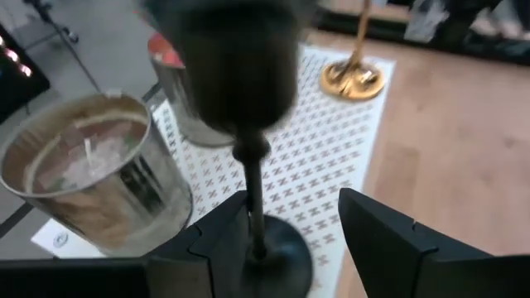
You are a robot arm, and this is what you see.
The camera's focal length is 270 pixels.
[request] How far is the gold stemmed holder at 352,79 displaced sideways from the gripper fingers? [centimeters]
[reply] 7.5cm to the right
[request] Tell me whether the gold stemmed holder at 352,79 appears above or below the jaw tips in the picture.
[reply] above
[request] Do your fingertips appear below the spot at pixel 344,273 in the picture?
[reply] no
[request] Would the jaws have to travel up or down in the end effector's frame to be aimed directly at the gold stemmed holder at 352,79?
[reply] up
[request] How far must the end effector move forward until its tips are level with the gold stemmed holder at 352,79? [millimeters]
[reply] 182mm
